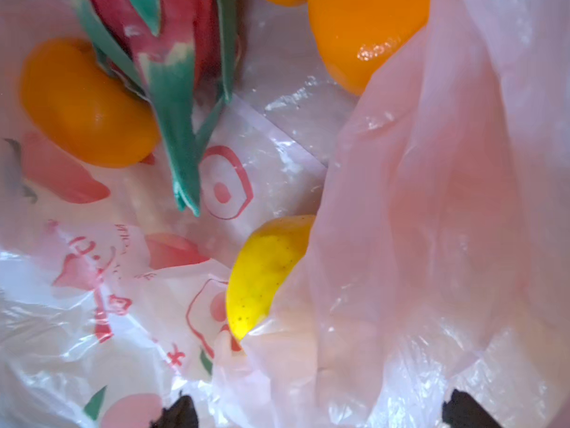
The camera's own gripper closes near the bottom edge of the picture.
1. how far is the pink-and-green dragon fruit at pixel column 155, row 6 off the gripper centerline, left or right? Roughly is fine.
left 3 inches
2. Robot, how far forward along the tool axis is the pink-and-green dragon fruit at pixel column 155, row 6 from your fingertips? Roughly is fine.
4 inches
